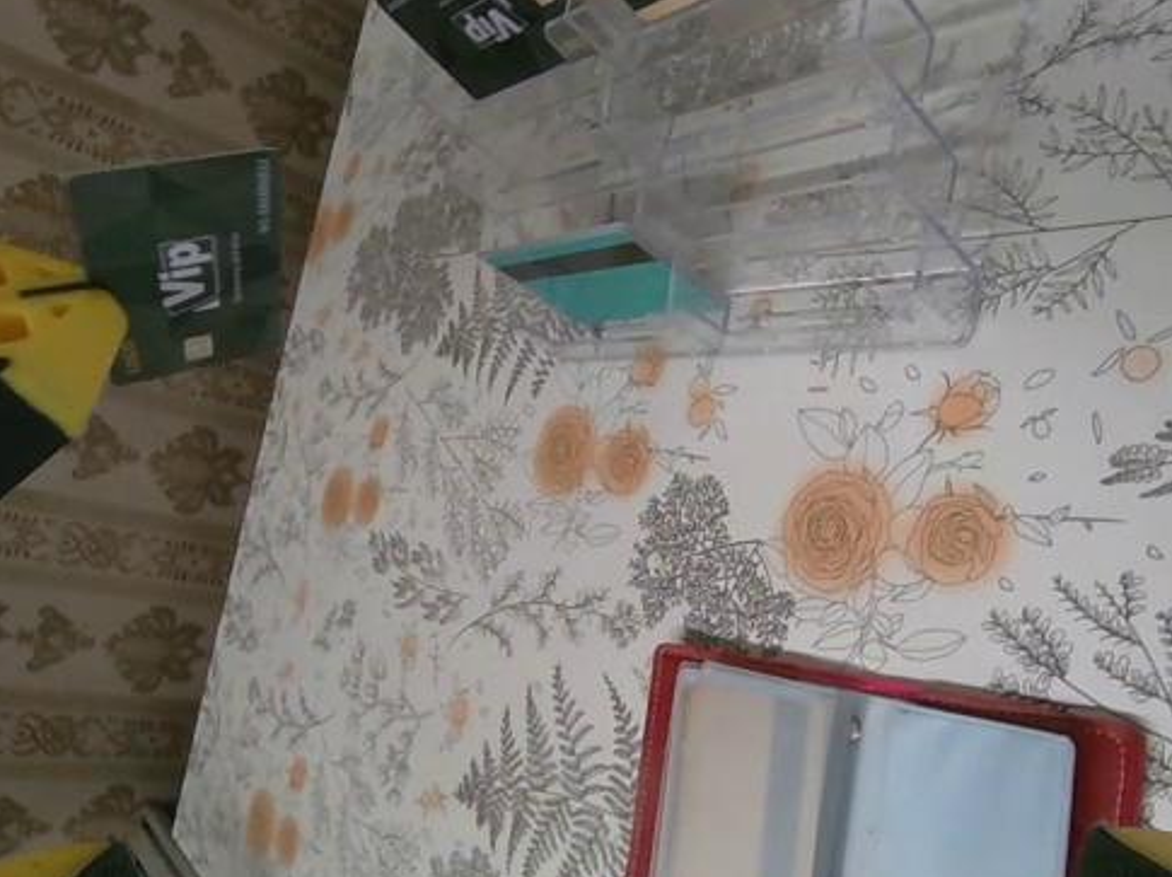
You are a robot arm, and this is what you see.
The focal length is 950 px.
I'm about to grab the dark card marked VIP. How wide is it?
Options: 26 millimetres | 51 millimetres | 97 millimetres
51 millimetres
